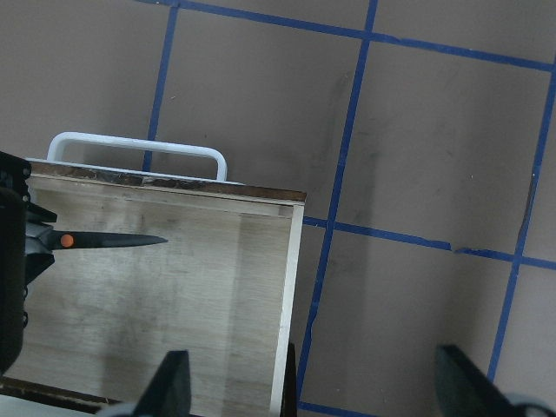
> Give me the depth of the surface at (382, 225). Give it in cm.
50.7 centimeters
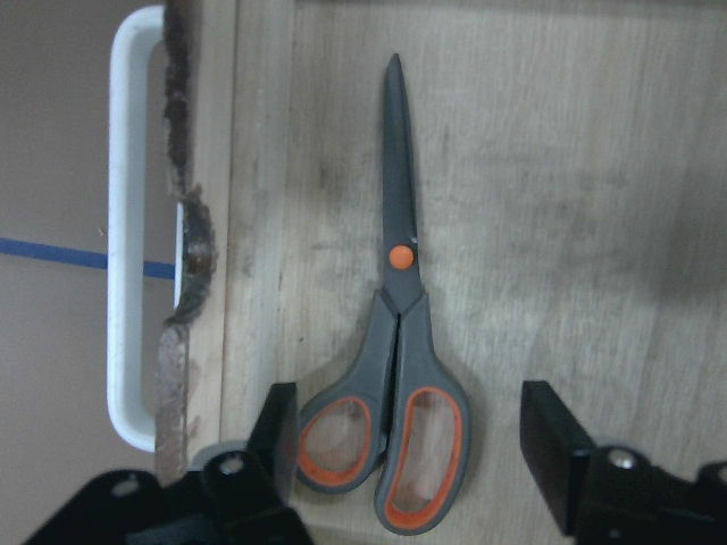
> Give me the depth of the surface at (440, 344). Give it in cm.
22.2 centimeters
